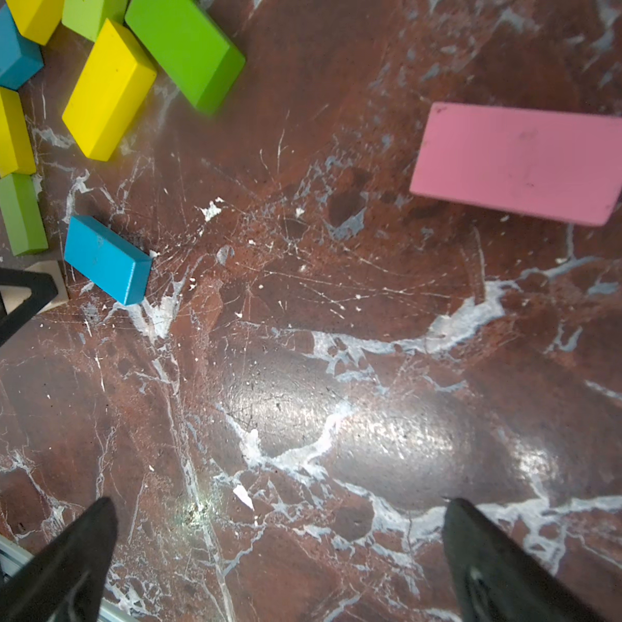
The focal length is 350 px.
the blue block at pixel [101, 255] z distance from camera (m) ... 0.214
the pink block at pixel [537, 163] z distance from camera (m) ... 0.113
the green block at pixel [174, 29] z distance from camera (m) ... 0.163
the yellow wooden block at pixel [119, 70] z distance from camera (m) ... 0.182
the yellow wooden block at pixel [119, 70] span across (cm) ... 3.6
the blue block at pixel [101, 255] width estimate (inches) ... 1.3
